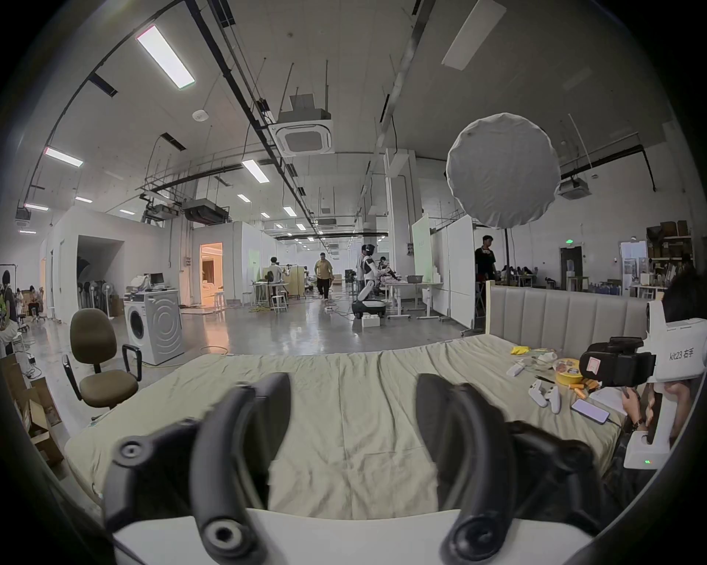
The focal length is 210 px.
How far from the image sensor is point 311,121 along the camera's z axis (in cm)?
249.3

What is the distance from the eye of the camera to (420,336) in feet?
9.500

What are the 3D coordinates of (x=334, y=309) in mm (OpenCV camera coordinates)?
(-498, 678, 5391)

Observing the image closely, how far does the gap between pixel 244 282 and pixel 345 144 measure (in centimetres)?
551.7

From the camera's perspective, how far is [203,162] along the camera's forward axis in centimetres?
493.0

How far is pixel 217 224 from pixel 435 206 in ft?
25.179

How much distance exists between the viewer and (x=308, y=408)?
2.089 ft

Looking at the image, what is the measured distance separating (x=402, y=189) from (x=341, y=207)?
2842mm

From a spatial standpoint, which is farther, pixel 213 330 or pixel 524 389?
pixel 213 330

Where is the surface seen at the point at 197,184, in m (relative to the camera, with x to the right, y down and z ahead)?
(-5.529, -3.517, 5.513)

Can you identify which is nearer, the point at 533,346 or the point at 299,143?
the point at 533,346

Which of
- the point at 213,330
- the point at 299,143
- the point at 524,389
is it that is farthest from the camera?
the point at 213,330

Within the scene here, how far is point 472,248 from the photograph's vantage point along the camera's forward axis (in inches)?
104.16

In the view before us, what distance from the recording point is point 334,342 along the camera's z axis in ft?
9.774

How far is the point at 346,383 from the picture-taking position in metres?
0.829

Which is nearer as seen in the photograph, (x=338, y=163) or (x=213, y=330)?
(x=213, y=330)

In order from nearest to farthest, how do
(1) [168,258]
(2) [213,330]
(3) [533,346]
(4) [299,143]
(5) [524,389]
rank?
(5) [524,389], (3) [533,346], (4) [299,143], (2) [213,330], (1) [168,258]

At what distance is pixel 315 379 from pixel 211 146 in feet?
22.900

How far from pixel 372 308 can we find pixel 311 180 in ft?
19.525

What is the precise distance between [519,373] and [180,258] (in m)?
8.221

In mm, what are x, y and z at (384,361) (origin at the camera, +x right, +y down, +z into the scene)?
(160, 410, 1046)

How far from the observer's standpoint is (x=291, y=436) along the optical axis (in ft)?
1.598

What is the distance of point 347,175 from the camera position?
720.9 cm
